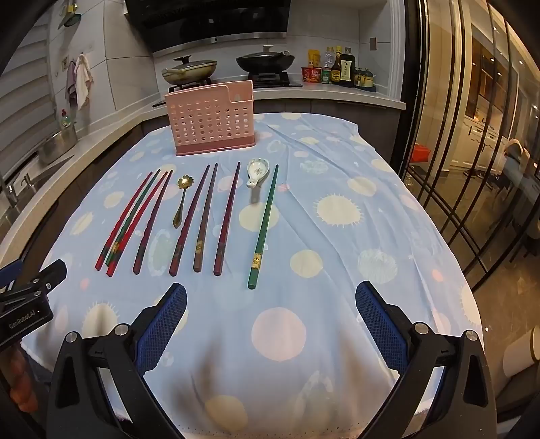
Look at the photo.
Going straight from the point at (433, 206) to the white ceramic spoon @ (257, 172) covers 96.6 cm.
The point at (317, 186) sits 31.5 cm from the camera.
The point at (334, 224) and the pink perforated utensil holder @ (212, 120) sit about 32.1 cm from each other.
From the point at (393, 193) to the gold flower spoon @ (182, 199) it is 34.2 cm.
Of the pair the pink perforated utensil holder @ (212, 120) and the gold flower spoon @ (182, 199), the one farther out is the pink perforated utensil holder.
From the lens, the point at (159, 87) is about 108.7 cm away.
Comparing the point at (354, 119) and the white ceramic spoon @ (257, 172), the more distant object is the point at (354, 119).
